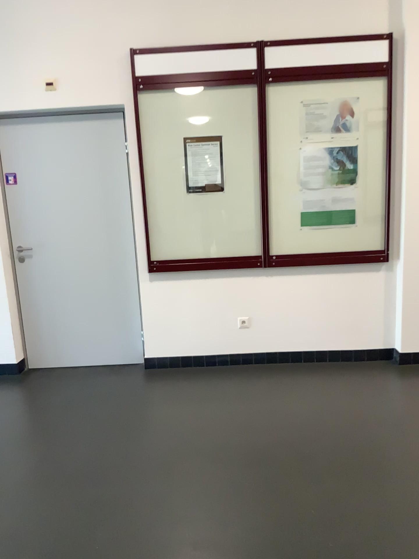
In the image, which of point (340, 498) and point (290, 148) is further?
point (290, 148)

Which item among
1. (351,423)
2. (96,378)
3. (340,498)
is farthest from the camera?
(96,378)

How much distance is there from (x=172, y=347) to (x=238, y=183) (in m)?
1.39

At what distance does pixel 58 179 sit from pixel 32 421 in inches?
71.0

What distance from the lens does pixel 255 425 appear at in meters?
2.79

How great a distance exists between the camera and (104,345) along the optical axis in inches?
152

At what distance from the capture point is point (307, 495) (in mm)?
2135

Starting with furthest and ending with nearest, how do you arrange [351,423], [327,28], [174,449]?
[327,28]
[351,423]
[174,449]

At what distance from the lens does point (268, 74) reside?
3291 millimetres

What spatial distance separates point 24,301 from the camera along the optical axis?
3.81 m

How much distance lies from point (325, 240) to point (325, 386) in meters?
1.09

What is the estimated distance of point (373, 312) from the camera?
3.66 meters

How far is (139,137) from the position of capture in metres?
3.42

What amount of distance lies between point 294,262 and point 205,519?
81.3 inches

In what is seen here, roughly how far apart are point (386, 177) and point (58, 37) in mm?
2567

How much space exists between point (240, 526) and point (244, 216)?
7.15 feet

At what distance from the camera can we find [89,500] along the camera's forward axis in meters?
2.18

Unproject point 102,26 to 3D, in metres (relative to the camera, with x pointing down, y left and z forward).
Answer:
(-1.78, 0.76, 3.31)

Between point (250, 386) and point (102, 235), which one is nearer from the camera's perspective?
point (250, 386)

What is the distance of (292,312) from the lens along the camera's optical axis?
3.67 metres

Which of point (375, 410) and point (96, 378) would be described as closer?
point (375, 410)

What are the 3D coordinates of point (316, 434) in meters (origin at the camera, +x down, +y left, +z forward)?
(0.89, -0.60, 2.65)

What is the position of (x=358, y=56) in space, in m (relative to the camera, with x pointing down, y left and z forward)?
(-1.54, -1.03, 3.26)
